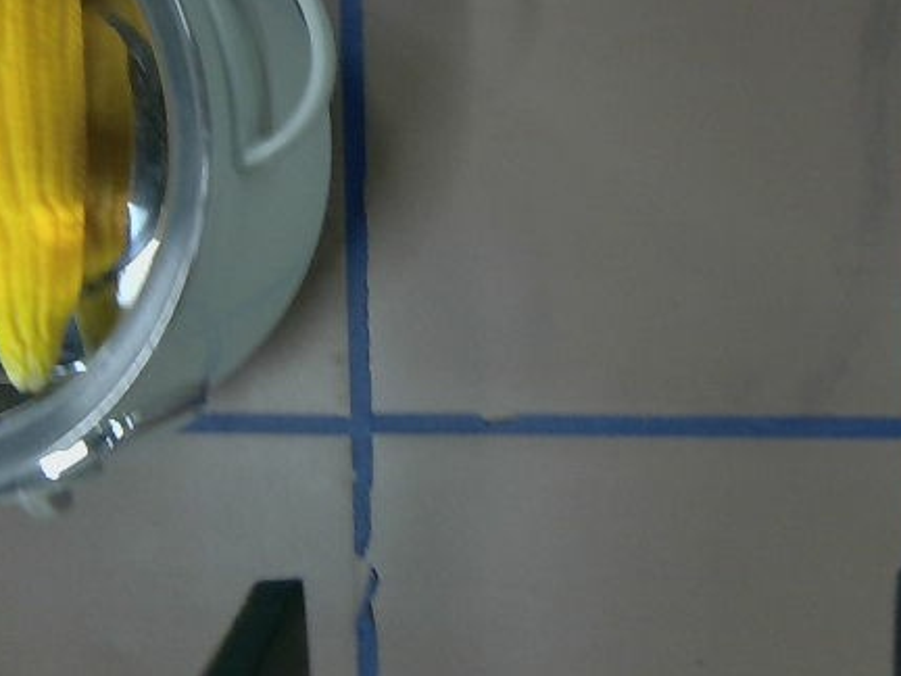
What two moves in the plane normal to the approach direction would put the TCP in line with the pot at [247, 268]? Round it. Tell me briefly.
Answer:
Go 11 centimeters to the left and 3 centimeters up.
if the hand moves 30 centimeters straight ahead, does it still fall short of the pot at [247, 268]
True or false?
Answer:
false
